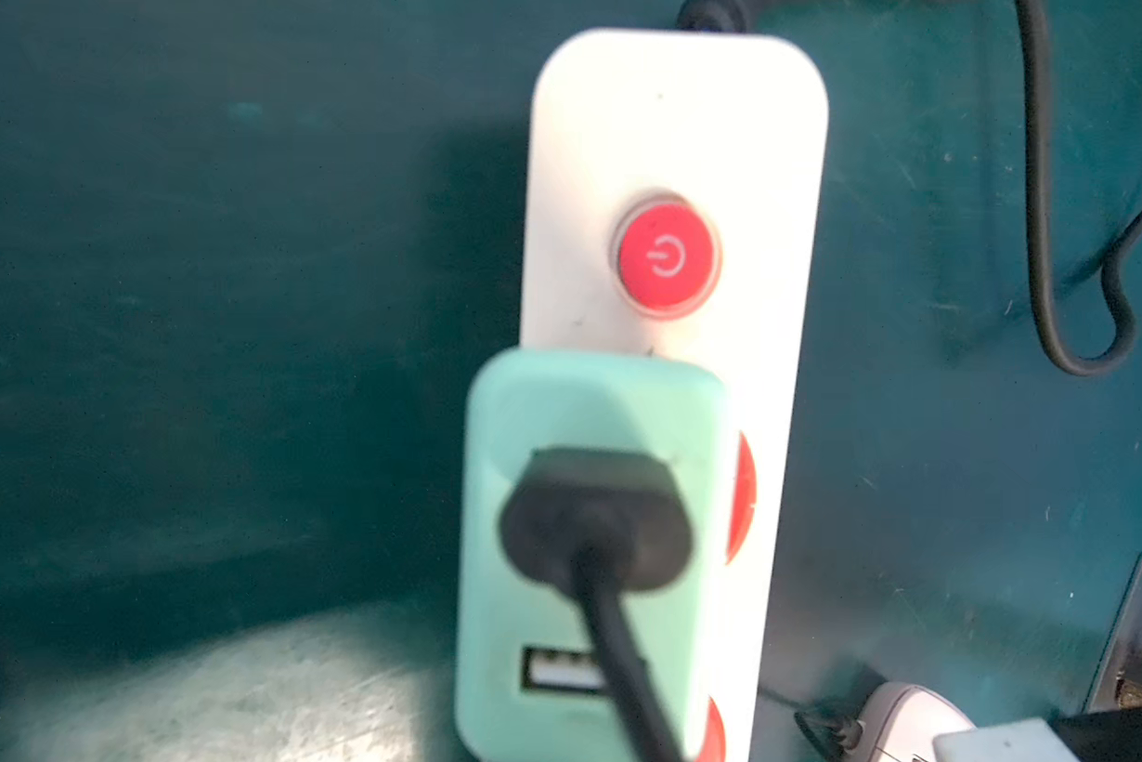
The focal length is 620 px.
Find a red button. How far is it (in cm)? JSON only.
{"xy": [668, 256], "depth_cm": 8.9}
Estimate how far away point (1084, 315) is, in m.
0.303
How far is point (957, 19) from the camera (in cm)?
19.5
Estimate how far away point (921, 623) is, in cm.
26.0
